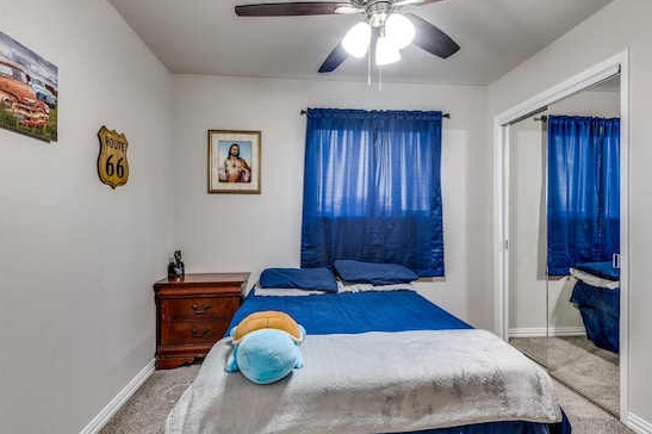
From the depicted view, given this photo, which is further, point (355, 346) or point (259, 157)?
point (259, 157)

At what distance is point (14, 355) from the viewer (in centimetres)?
149

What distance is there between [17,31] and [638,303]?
133 inches

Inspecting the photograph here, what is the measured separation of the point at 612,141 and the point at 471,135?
4.74ft

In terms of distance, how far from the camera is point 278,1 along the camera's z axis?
217cm

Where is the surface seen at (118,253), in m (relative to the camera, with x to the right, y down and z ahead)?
(-1.36, 0.24, 2.36)

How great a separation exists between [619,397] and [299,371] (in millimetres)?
2114

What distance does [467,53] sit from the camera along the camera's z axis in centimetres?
283

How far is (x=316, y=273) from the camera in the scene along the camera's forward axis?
3.13 metres

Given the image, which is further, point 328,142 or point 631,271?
point 328,142

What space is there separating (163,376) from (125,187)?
58.5 inches

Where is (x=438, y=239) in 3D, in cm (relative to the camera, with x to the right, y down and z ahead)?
(112, 22, 350)

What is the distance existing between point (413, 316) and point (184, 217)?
91.0 inches

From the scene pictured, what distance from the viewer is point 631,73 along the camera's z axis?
201 centimetres

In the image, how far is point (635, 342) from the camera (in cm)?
199

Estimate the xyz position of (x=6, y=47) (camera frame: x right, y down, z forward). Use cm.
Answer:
(-127, -68, 143)

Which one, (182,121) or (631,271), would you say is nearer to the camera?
(631,271)

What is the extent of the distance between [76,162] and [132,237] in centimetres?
78

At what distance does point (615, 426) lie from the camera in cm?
205

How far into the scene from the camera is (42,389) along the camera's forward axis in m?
1.65

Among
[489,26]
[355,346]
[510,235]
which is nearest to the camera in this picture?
[355,346]

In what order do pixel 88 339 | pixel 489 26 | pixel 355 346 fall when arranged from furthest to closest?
pixel 489 26 → pixel 88 339 → pixel 355 346

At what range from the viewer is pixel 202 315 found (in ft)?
9.67
